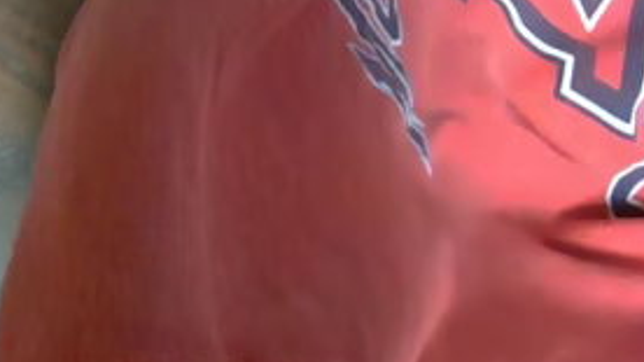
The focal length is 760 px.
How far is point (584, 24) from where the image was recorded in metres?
0.275

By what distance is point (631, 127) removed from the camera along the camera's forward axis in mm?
288

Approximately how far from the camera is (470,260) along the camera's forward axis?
0.271 m

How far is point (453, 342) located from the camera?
0.266 m

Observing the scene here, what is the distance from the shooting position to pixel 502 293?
27.7 centimetres

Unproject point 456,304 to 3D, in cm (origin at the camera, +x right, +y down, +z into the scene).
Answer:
(4.4, 4.3, 26.8)

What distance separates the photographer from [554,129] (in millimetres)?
279

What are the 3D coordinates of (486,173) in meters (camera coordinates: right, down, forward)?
(0.054, -0.002, 0.273)

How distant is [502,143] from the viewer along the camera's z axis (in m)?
0.273

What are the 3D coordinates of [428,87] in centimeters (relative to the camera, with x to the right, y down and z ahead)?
(3.2, -2.9, 25.6)

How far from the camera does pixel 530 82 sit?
10.76 inches

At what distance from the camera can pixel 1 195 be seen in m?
0.210
